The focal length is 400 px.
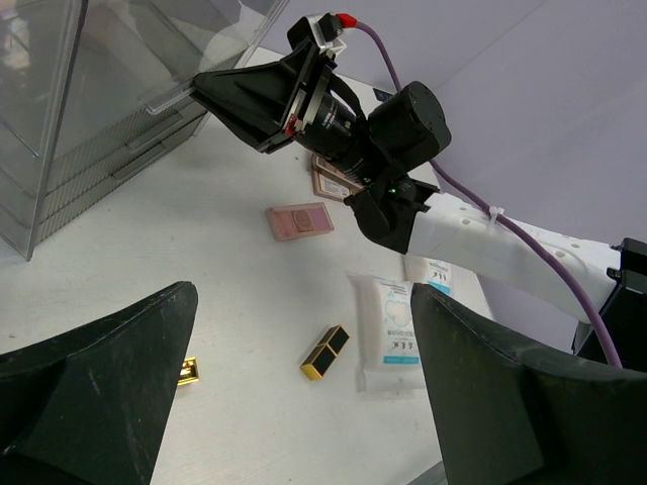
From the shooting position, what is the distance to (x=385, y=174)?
0.394 m

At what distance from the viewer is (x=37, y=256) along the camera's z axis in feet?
1.171

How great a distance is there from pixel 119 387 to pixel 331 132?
326 millimetres

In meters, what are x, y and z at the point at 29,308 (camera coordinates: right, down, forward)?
(-0.247, 0.054, 0.339)

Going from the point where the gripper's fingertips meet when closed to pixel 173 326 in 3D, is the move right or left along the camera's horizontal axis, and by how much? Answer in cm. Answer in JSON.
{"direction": "left", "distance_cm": 4.1}

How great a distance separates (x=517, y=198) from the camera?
806 millimetres

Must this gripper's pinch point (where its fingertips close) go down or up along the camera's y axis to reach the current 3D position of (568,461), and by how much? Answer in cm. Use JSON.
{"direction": "down", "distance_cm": 1.7}

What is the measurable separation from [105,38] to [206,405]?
0.334 meters

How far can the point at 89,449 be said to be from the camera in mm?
83

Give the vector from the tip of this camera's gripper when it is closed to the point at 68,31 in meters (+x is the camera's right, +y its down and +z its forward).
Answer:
(-0.094, -0.102, 0.007)

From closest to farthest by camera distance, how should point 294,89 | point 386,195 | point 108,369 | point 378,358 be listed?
point 108,369, point 294,89, point 386,195, point 378,358

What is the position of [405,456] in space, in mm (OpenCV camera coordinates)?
(119, 279, 523)

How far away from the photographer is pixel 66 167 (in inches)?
10.34

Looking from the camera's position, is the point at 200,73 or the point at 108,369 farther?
the point at 200,73

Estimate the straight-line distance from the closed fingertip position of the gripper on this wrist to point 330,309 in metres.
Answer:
0.399

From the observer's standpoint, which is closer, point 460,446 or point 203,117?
point 460,446

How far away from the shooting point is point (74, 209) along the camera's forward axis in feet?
1.177

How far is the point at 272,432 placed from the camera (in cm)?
42.7

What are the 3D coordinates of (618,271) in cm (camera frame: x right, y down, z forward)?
(25.0, 2.1, 32.5)

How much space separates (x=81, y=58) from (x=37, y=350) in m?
0.147

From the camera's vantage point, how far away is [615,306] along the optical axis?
0.313m

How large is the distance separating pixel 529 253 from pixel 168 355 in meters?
0.335

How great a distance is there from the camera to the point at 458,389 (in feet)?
0.331

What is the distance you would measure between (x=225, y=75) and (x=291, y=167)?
26.9cm

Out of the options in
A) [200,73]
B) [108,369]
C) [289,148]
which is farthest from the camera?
[289,148]

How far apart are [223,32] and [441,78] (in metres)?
0.718

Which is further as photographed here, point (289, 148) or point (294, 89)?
point (289, 148)
